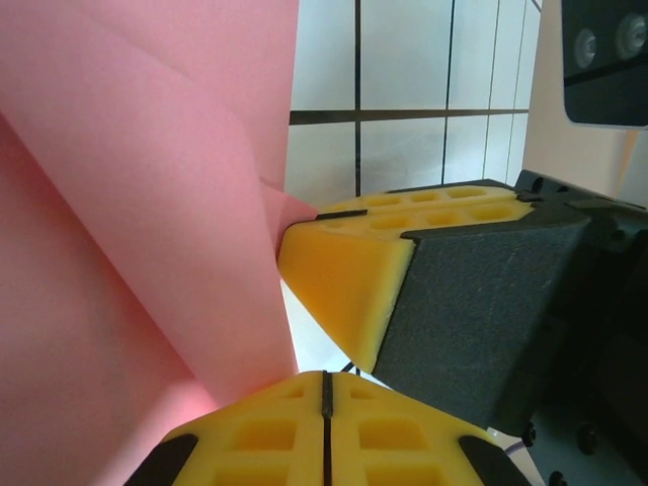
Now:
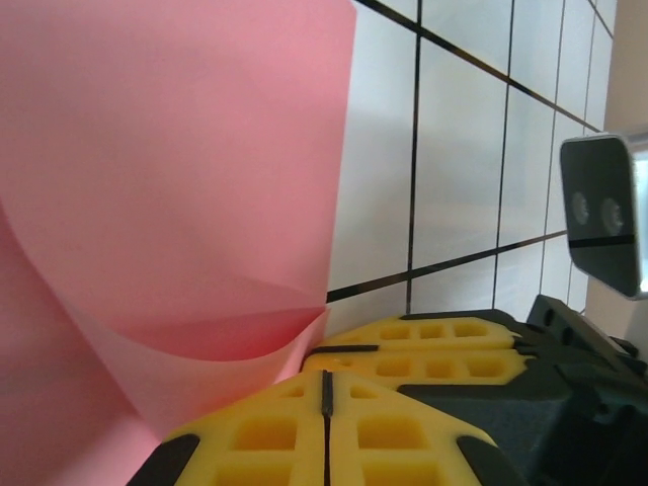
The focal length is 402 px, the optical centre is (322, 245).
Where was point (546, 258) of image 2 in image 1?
[489, 136]
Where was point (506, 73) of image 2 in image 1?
out of view
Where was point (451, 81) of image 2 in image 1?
out of view
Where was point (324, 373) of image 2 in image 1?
on the gripper
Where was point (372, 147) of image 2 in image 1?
out of view
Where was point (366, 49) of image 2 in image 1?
out of view
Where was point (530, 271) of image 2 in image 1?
[475, 146]
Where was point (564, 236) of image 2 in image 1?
[505, 116]
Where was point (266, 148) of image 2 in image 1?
out of view
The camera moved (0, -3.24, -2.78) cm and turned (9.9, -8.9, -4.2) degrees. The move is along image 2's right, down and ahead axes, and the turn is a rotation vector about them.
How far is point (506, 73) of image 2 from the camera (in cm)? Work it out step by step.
Match in image 1: out of view, so can't triangulate
Estimated depth ~ 22.9 cm
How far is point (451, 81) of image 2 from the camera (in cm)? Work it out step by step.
Match in image 1: out of view, so can't triangulate
Estimated depth ~ 18.3 cm
